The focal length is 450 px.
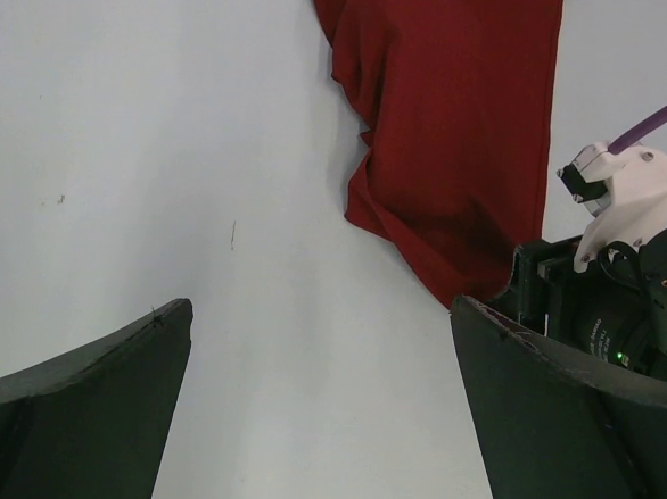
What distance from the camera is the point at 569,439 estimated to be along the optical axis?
7.8 cm

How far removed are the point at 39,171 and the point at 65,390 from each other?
33.6cm

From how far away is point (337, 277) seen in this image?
1.229ft

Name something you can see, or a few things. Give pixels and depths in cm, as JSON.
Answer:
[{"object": "thin dark scratch", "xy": [232, 238], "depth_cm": 36.4}]

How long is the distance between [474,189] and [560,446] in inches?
13.89

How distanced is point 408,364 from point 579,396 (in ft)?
0.998

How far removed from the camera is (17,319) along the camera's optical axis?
0.312 meters

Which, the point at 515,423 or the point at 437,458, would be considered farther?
the point at 437,458

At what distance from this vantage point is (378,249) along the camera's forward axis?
388 millimetres

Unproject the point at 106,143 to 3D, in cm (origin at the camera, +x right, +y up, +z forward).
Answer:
(-18.7, 8.7, 36.0)

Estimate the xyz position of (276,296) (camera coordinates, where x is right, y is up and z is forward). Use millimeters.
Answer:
(-47, -38, 360)

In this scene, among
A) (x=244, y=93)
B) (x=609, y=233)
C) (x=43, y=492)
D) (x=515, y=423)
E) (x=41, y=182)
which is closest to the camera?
(x=43, y=492)

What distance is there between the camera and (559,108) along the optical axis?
469 mm

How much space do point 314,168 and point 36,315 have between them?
0.246 m

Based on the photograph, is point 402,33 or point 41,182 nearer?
point 41,182

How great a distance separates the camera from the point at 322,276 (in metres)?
0.372

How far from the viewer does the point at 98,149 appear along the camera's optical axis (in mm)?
357

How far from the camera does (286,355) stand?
35.0 centimetres
